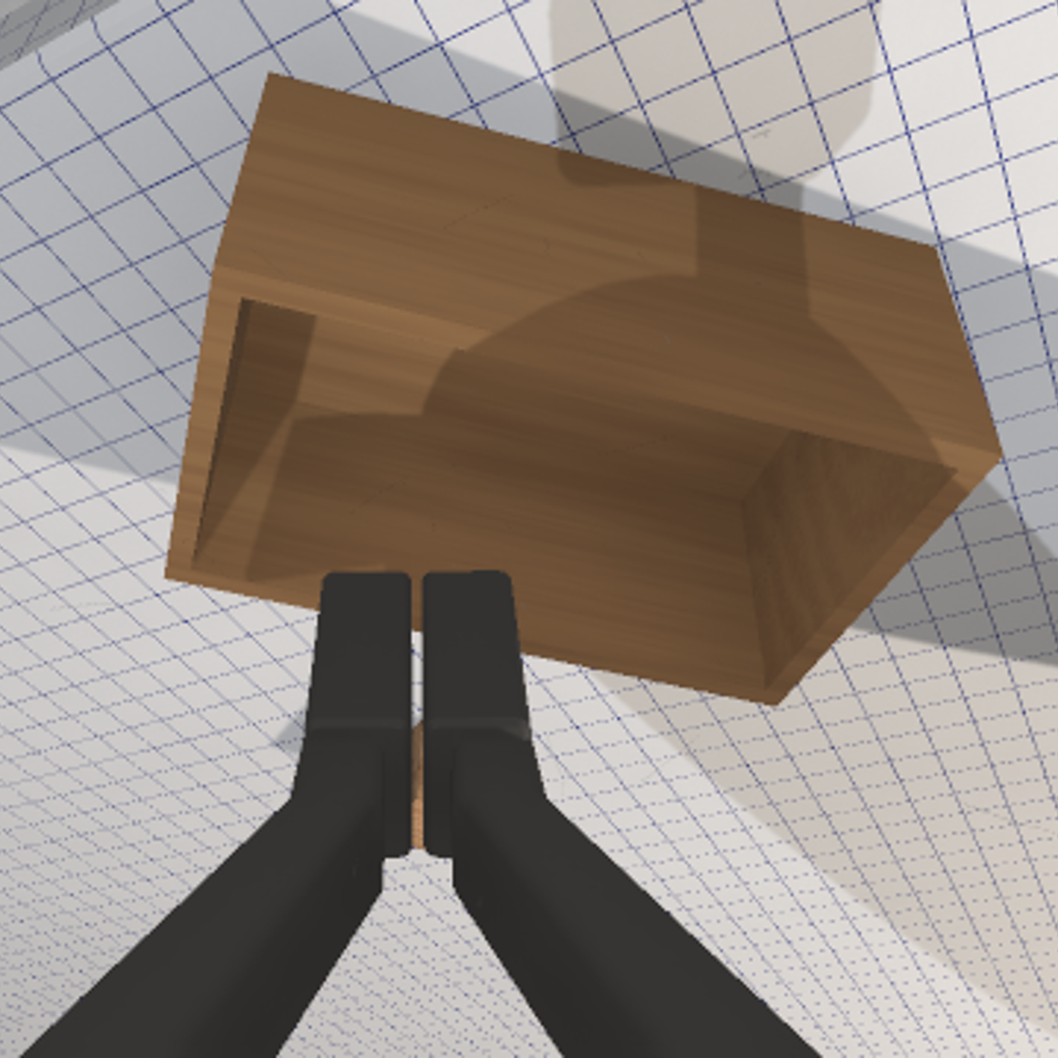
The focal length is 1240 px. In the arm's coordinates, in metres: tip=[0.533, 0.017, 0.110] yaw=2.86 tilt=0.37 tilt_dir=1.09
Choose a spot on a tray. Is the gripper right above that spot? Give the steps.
Tray: pixel (556, 459)
Spot straight below the gripper: (469, 26)
Offset right in the picture ≈ 0.020 m
Offset up in the picture ≈ -0.087 m
Picture right, in the arm's axes = (cos(yaw), sin(yaw)) = (cos(2.86), sin(2.86)) = (-0.961, 0.278)
Picture up, in the arm's axes = (-sin(yaw), cos(yaw)) = (-0.278, -0.961)
Move = offset right × picture right + offset up × picture up = 0.020 × (-0.961, 0.278) + (-0.087) × (-0.278, -0.961) = (0.005, 0.089) m
New position = tip + move = (0.533, 0.017) + (0.005, 0.089) = (0.538, 0.106) m
Distance to move = √(0.005² + 0.089²) = 0.089 m
Lined up (within 0.02 m)? 0.089 ≥ 0.02, so no
